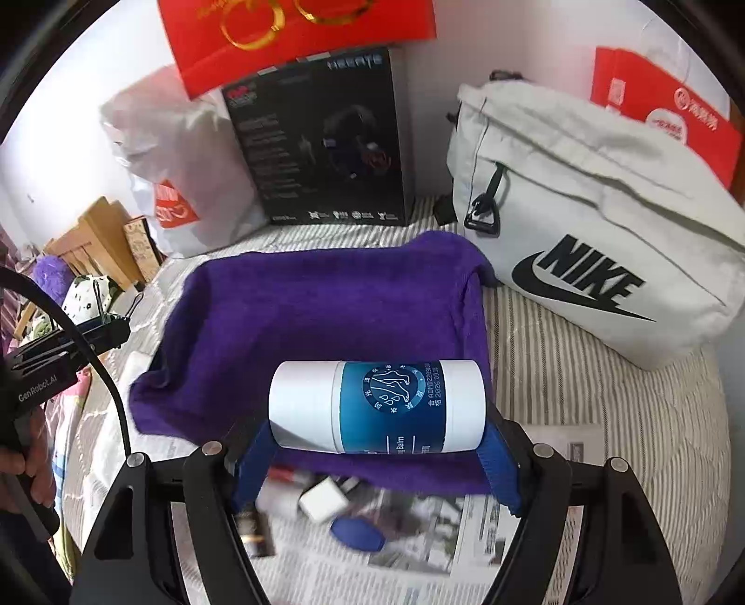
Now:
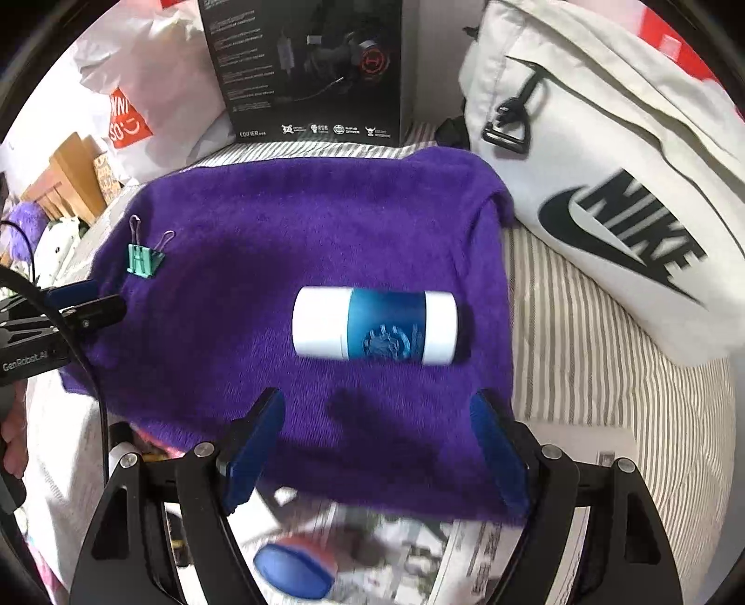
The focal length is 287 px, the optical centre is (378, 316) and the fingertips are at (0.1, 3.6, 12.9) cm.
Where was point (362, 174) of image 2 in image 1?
[378, 260]
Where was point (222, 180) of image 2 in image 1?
[270, 265]
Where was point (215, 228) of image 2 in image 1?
[270, 304]
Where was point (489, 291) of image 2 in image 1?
[475, 337]
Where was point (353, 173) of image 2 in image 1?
[371, 260]
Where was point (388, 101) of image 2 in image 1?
[393, 190]
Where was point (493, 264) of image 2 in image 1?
[478, 318]
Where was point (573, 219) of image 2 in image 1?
[537, 276]
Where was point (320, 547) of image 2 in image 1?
[373, 524]
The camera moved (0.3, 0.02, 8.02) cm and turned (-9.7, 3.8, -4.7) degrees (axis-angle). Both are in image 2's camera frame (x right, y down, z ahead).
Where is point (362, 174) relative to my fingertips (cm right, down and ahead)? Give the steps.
Same point in image 1: (378, 260)
Lens distortion: too large to triangulate
Depth by eye ≈ 19.4 cm
Right of the camera ≈ -1.2 cm
Down from the camera ≈ -10.6 cm
From the fingertips = (right, down, depth) - fingertips = (-1.2, -10.6, 19.4) - (0.1, 3.6, 12.9) = (-1.3, -14.2, 6.5) cm
Would closing now pinch that exact spot? no
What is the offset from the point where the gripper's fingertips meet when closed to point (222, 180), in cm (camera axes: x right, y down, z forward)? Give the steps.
Same point in image 1: (270, 265)
Lens distortion: too large to triangulate
Depth by eye ≈ 20.5 cm
Right of the camera ≈ -13.8 cm
Down from the camera ≈ -12.1 cm
From the fingertips = (right, down, depth) - fingertips = (-13.8, -12.1, 20.5) - (0.1, 3.6, 12.9) = (-13.9, -15.7, 7.6) cm
Would closing now pinch that exact spot? no
